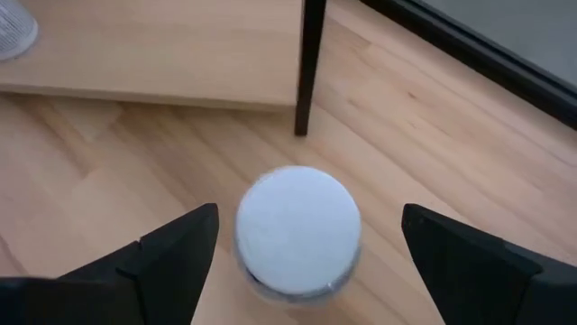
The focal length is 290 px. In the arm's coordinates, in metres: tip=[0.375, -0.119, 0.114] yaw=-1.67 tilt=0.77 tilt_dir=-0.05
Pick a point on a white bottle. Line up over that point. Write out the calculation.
White bottle: pixel (19, 26)
Going straight down, the gripper lands at: (314, 218)
Gap right in the picture ≈ -0.222 m
Gap up in the picture ≈ 0.162 m
Picture right, in the arm's axes = (cos(yaw), sin(yaw)) = (cos(-1.67), sin(-1.67)) = (-0.099, -0.995)
Picture up, in the arm's axes = (-sin(yaw), cos(yaw)) = (0.995, -0.099)
Move = gap right × picture right + gap up × picture up = -0.222 × (-0.099, -0.995) + 0.162 × (0.995, -0.099) = (0.183, 0.205) m
Goal = tip + move = (0.375, -0.119) + (0.183, 0.205) = (0.558, 0.086) m
Length of the move = √(0.183² + 0.205²) = 0.275 m
Lined up before moving (within 0.02 m)? 0.275 ≥ 0.02, so no
